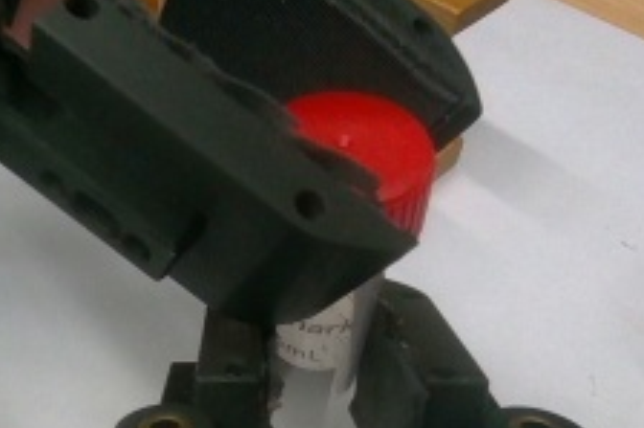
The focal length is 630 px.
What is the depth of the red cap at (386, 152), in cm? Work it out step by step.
True span ≈ 1.8 cm
Edge pixels: (323, 93), (427, 191)
Span in pixels = √((427 - 323)² + (191 - 93)²) = 143 px
Depth = focal length × true span / span in pixels = 630 × 1.8 / 143 = 7.9 cm
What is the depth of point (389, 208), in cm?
7.3
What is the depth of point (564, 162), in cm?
28.8
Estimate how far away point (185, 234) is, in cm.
6.7
